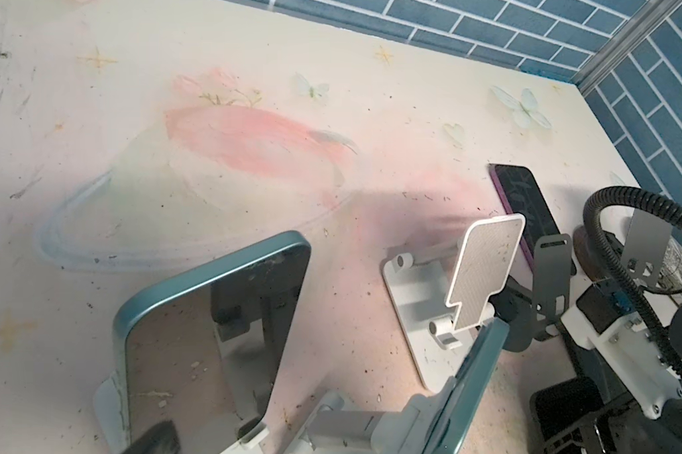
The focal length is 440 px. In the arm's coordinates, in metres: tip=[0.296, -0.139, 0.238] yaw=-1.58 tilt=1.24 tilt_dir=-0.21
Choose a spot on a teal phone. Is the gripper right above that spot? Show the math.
Teal phone: pixel (213, 337)
Spot straight below the gripper: below the image
Offset right in the image: about -0.030 m
Offset up in the image: about 0.047 m
Image right, in the arm's axes = (cos(yaw), sin(yaw)) = (cos(-1.58), sin(-1.58)) = (-0.009, -1.000)
Image up, in the arm's axes = (-sin(yaw), cos(yaw)) = (1.000, -0.009)
Move = offset right * image right + offset up * image up = -0.030 * (-0.009, -1.000) + 0.047 * (1.000, -0.009) = (0.047, 0.030) m
Goal = tip + move = (0.296, -0.139) + (0.047, 0.030) = (0.343, -0.109) m
Distance to move = sqrt(0.047^2 + 0.030^2) = 0.056 m
Lined up (within 0.02 m)? 0.056 >= 0.02, so no
